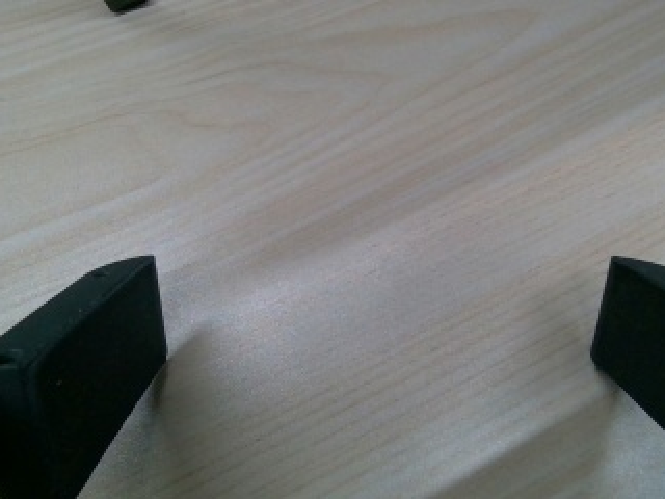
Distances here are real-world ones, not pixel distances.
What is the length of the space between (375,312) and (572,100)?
0.397 feet

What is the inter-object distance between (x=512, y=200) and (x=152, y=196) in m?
0.128

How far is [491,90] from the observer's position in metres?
0.182

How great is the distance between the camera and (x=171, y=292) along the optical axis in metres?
0.145

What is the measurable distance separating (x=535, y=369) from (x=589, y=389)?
1.5 centimetres

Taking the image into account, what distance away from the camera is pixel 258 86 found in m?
0.188

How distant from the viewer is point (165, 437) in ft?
0.408

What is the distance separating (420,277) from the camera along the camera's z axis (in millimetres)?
144

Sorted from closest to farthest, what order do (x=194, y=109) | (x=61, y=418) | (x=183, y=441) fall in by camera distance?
1. (x=61, y=418)
2. (x=183, y=441)
3. (x=194, y=109)

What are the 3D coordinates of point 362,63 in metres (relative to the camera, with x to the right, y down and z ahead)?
(0.013, -0.079, 0.192)

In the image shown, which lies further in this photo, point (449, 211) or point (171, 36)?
point (171, 36)

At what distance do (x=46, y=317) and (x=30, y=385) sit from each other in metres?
0.015

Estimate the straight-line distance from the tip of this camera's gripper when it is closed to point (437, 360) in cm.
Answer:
3.7

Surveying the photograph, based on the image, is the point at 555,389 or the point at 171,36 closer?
the point at 555,389

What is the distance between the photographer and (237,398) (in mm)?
129

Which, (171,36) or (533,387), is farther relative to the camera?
(171,36)

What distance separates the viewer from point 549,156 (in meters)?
0.164

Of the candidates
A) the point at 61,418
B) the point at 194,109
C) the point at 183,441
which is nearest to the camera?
the point at 61,418

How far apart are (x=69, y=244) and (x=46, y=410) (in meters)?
0.107

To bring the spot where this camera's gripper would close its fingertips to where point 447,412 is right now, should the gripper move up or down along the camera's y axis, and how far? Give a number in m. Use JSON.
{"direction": "down", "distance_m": 0.038}

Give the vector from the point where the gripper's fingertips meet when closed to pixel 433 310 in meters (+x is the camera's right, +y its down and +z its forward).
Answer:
(0.020, 0.011, 0.026)

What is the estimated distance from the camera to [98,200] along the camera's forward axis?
0.164 meters

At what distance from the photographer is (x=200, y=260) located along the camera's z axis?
0.150 meters

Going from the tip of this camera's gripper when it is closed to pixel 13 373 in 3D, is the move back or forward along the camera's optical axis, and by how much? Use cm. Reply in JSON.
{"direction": "back", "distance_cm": 5.3}

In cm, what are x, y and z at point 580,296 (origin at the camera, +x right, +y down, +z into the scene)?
(7.7, 1.5, 13.9)

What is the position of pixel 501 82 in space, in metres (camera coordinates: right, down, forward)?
(0.070, -0.069, 0.185)

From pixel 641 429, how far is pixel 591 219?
0.067 meters
